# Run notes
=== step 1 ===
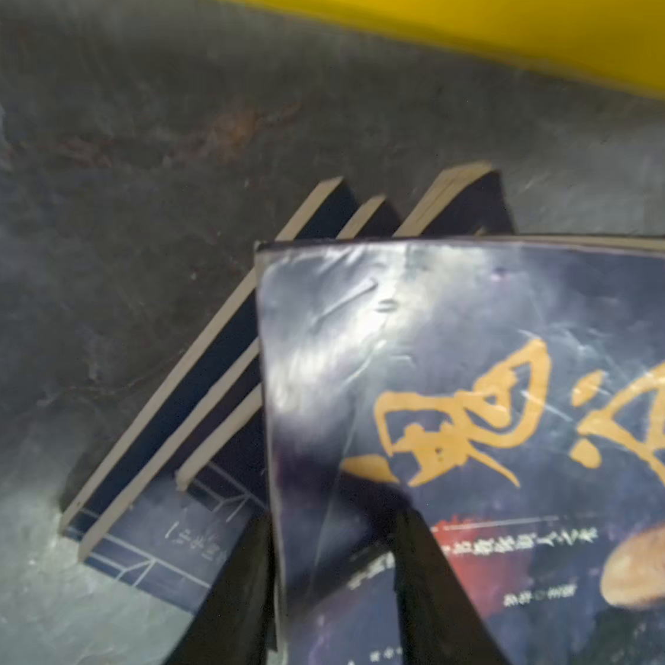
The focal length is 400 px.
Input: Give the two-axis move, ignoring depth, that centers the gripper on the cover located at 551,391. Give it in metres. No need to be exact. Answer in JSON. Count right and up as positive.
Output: {"right_m": 0.05, "up_m": 0.03}
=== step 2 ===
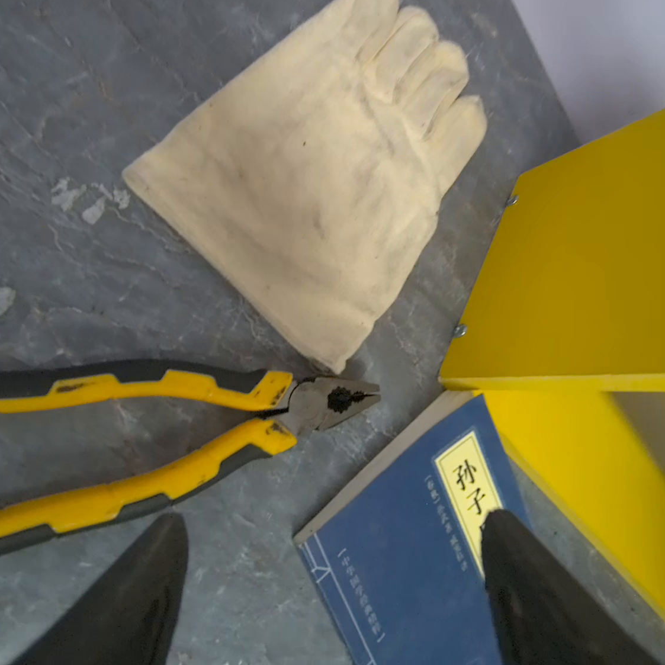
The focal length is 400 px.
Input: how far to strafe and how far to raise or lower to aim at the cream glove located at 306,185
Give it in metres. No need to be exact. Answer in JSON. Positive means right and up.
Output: {"right_m": -0.01, "up_m": 0.05}
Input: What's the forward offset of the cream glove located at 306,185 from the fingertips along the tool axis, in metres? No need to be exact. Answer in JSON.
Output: {"answer_m": 0.16}
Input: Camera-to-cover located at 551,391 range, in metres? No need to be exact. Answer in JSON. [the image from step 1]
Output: {"answer_m": 0.09}
